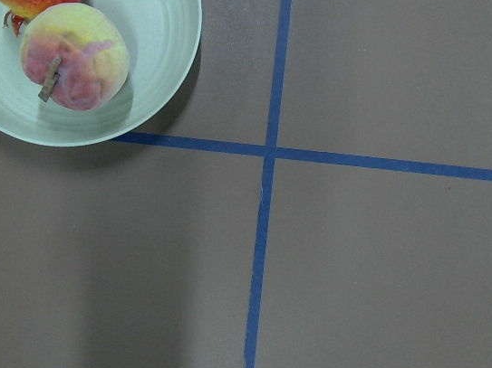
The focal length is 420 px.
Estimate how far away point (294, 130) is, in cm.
39.4
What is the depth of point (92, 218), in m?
0.384
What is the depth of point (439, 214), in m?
0.391
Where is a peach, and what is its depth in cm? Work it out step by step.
Location: (72, 33)
Edge pixels: (54, 76), (110, 20)
Apparent size = sqrt((110 - 54)**2 + (76 - 20)**2) = 79 px
Actual size ~ 6.3 cm
Distance from the camera = focal length * actual size / apparent size = 420 * 6.3 / 79 = 33.5 cm
